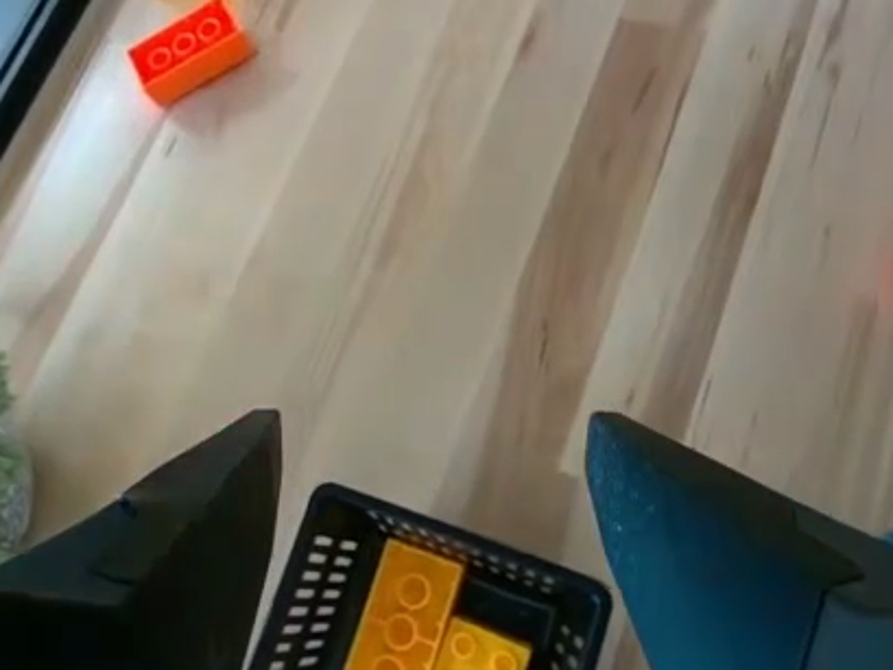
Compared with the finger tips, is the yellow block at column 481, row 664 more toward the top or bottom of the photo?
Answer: The yellow block at column 481, row 664 is closer to the bottom edge than the finger tips.
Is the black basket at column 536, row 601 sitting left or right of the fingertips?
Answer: Aligning the TCP with the black basket at column 536, row 601 requires a shift to the right.
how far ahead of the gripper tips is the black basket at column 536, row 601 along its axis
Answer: In the gripper's forward direction, the gap from the tips to the black basket at column 536, row 601 measures 133 mm.
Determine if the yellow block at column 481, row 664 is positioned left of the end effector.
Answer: no
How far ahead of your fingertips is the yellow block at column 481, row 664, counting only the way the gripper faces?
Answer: Moving straight along its axis, the tool tip reaches the level of the yellow block at column 481, row 664 after 111 mm.
